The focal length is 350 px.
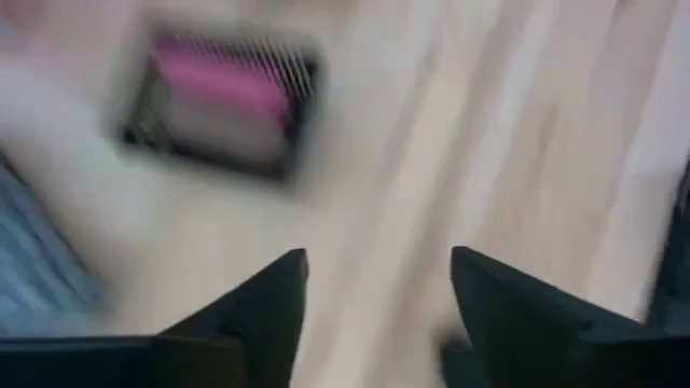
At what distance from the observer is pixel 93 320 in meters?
0.32

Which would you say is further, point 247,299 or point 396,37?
point 396,37

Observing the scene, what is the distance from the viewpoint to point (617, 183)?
30.5 cm

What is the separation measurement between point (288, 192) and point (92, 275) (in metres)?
0.20

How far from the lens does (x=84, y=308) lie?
0.31 metres

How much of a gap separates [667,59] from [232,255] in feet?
1.43

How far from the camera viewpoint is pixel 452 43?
33.4cm

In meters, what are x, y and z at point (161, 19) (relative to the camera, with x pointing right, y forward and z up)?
(-0.195, 0.361, 0.186)

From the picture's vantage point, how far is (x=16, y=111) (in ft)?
1.17

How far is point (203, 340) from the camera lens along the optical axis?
5.5 cm

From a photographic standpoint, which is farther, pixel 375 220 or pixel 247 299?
pixel 375 220

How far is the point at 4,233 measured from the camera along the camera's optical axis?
0.29 metres

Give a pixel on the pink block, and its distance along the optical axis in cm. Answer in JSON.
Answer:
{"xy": [221, 86], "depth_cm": 29.4}

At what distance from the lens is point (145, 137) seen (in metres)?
0.29

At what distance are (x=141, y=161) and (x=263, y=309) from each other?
1.096ft

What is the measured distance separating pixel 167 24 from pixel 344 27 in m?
0.18

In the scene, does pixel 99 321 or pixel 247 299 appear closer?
pixel 247 299

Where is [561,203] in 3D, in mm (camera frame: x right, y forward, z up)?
(189, 308, -5)
